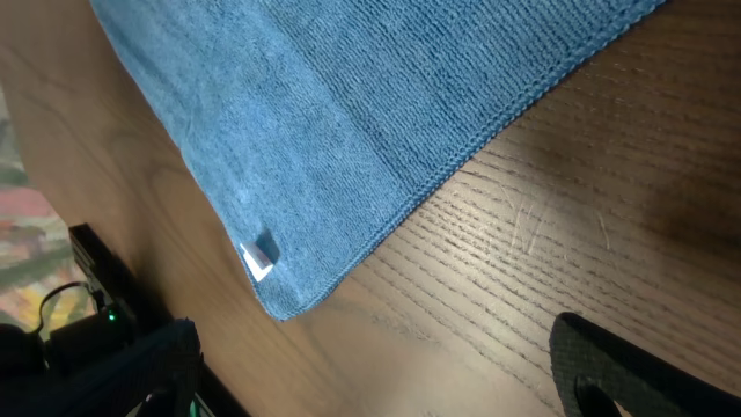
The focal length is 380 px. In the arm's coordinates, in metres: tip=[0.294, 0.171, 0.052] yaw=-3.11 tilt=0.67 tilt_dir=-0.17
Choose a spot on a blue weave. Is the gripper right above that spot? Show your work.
Blue weave: pixel (328, 100)
Where the gripper would land: (472, 258)
Offset right in the picture ≈ -0.069 m
Offset up in the picture ≈ 0.057 m
Picture right, in the arm's axes = (cos(yaw), sin(yaw)) = (cos(-3.11), sin(-3.11)) = (-1.000, -0.032)
Picture up, in the arm's axes = (-sin(yaw), cos(yaw)) = (0.032, -1.000)
Move = offset right * picture right + offset up * picture up = -0.069 * (-1.000, -0.032) + 0.057 * (0.032, -1.000) = (0.071, -0.055) m
Target = tip + move = (0.294, 0.171) + (0.071, -0.055) = (0.365, 0.116) m
Length of the move = sqrt(0.071^2 + (-0.055)^2) = 0.090 m
Lined up (within 0.02 m)? 0.090 >= 0.02, so no
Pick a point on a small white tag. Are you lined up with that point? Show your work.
Small white tag: pixel (258, 262)
Where the gripper would land: (472, 258)
Offset right in the picture ≈ -0.137 m
Offset up in the picture ≈ -0.043 m
Picture right, in the arm's axes = (cos(yaw), sin(yaw)) = (cos(-3.11), sin(-3.11)) = (-1.000, -0.032)
Picture up, in the arm's axes = (-sin(yaw), cos(yaw)) = (0.032, -1.000)
Move = offset right * picture right + offset up * picture up = -0.137 * (-1.000, -0.032) + (-0.043) * (0.032, -1.000) = (0.136, 0.047) m
Target = tip + move = (0.294, 0.171) + (0.136, 0.047) = (0.430, 0.218) m
Length of the move = sqrt(0.136^2 + 0.047^2) = 0.144 m
Lined up (within 0.02 m)? 0.144 >= 0.02, so no
